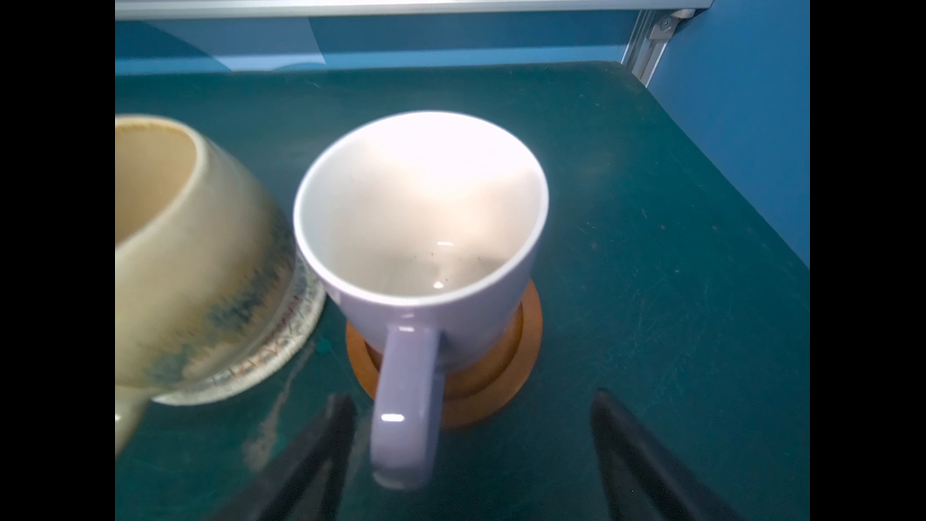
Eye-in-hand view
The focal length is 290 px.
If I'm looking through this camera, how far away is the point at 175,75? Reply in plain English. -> 33.9 centimetres from the camera.
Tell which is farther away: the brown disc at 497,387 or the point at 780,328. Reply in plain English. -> That would be the point at 780,328.
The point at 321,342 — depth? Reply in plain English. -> That's 16.9 centimetres.
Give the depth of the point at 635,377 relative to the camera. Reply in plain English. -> 16.2 centimetres, roughly.
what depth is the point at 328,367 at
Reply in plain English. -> That's 16.2 centimetres.
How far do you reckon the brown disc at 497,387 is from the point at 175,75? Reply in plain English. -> Approximately 48.6 centimetres.
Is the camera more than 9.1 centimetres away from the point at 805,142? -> yep
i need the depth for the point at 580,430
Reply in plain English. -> About 14.8 centimetres from the camera.
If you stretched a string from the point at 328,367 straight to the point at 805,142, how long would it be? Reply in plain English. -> Around 35.4 centimetres.
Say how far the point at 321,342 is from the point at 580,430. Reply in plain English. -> It comes to 14.4 centimetres.
